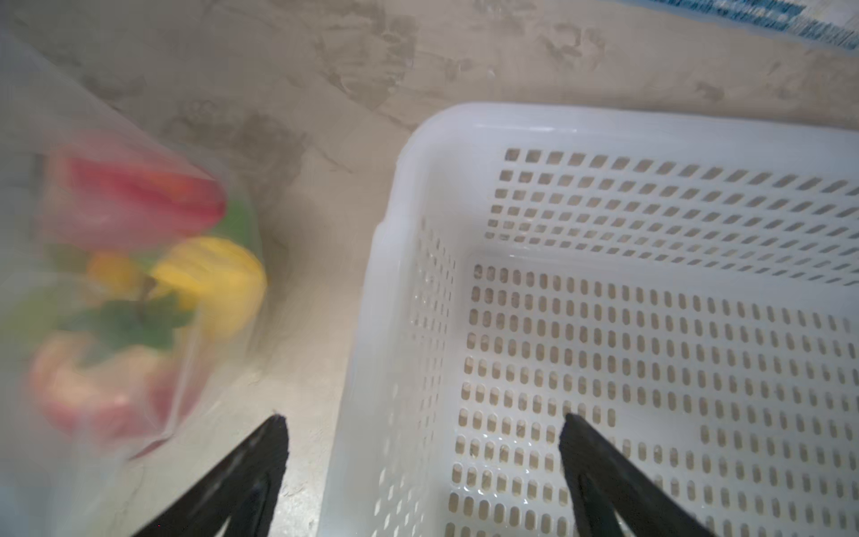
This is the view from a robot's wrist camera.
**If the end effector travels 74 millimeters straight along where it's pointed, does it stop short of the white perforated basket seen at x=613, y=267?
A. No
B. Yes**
B

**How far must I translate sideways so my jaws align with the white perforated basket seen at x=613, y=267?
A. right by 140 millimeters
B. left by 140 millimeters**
A

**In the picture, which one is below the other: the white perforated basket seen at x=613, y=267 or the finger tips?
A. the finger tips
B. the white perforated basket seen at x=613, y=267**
A

